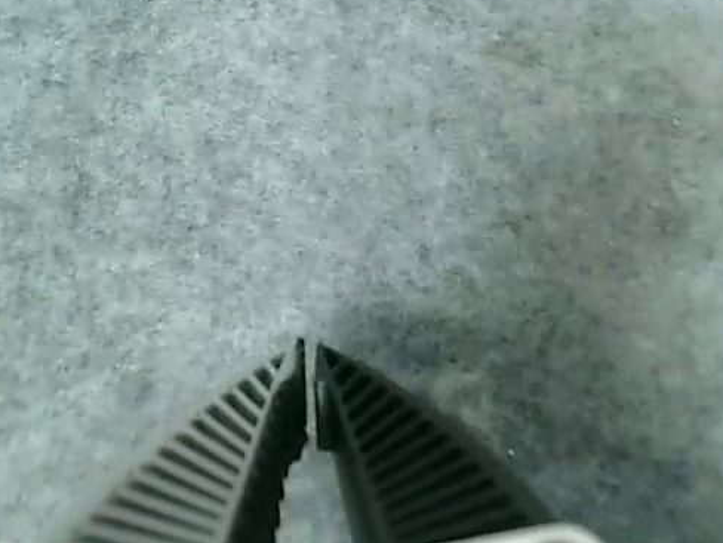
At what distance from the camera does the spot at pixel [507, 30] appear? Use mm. 178 mm.
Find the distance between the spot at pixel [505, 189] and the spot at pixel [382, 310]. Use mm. 44 mm.
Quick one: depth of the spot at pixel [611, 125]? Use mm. 171 mm.
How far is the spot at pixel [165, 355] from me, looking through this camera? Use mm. 160 mm.
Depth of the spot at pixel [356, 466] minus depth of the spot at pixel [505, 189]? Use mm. -71 mm.
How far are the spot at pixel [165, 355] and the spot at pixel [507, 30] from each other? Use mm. 122 mm.
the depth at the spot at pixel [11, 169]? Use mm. 173 mm.
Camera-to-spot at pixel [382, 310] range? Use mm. 161 mm.
